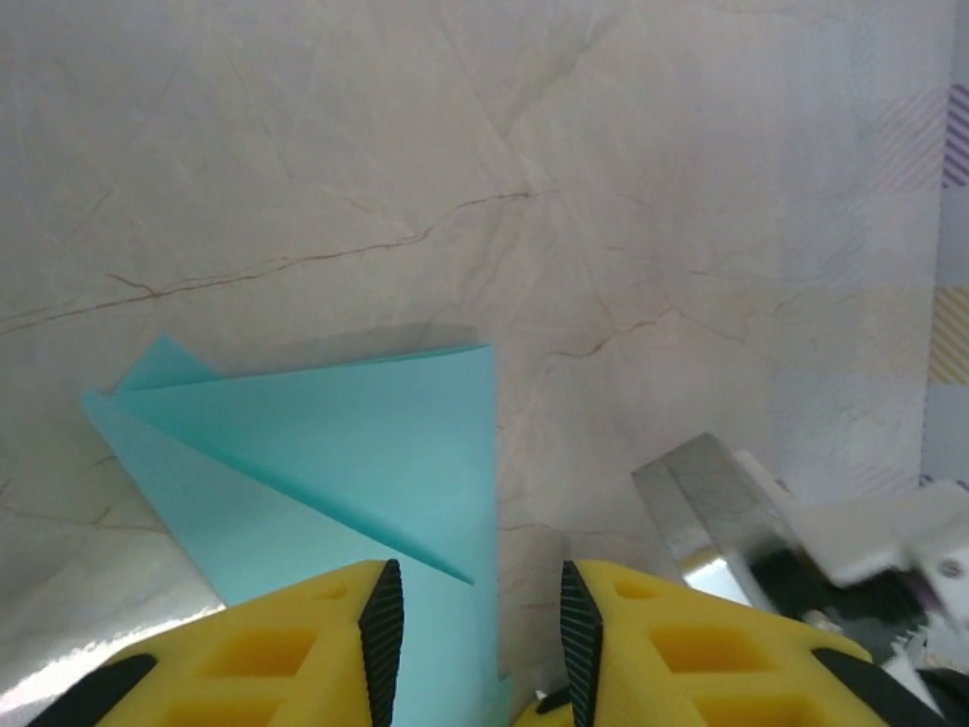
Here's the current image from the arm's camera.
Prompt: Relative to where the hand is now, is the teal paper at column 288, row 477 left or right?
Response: left

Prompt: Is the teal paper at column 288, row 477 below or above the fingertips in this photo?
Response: above

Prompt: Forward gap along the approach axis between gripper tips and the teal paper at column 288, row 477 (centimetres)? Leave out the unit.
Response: 3.1

